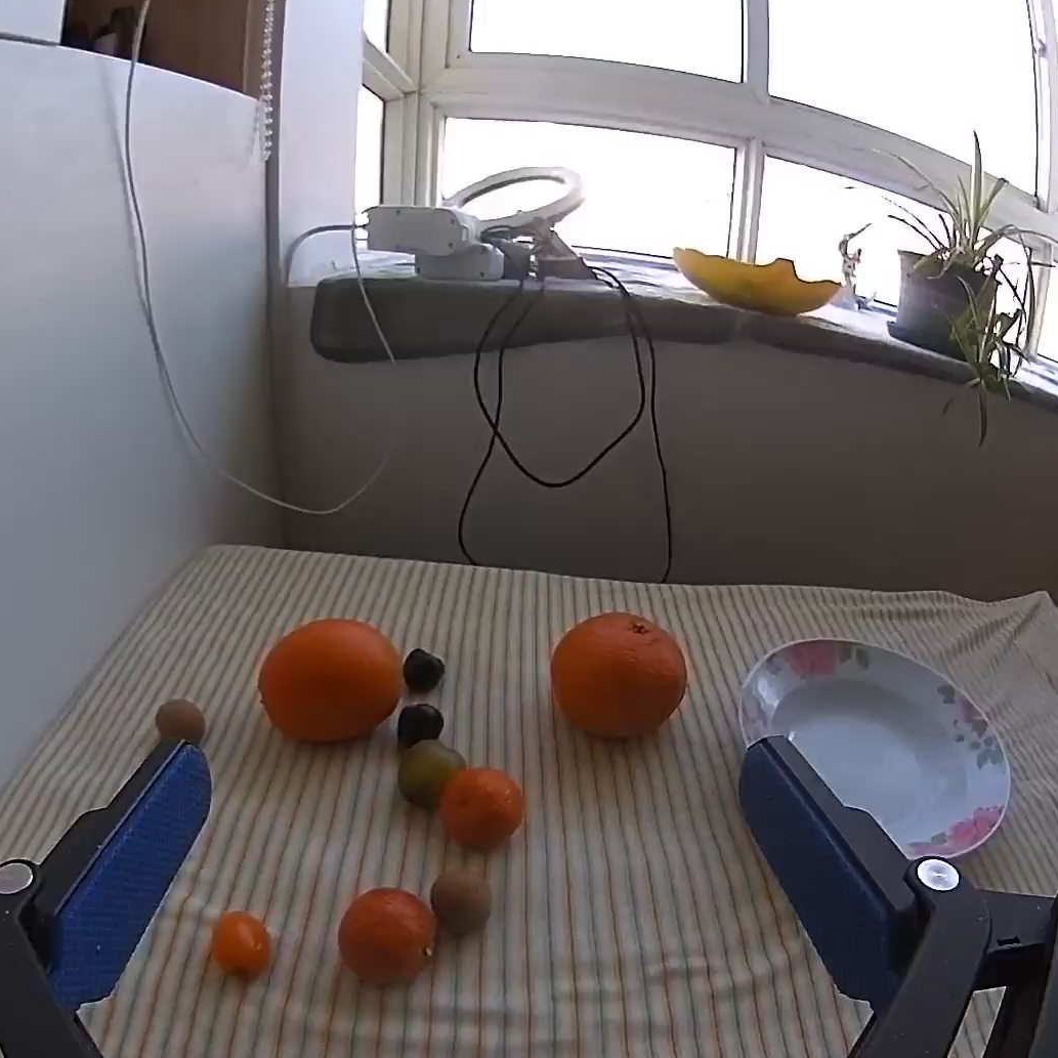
[request] Is the breadth of the tiny orange fruit at (479, 809) smaller than 0.6in? Reply YES or NO.
[reply] NO
[request] Which is nearer to us in this shot, the white flowered plate or the tiny orange fruit at (479, 809)?
[reply] the tiny orange fruit
[request] What's the range from the camera to the green fruit at (428, 763)? A rough figure will do.
[reply] 11in
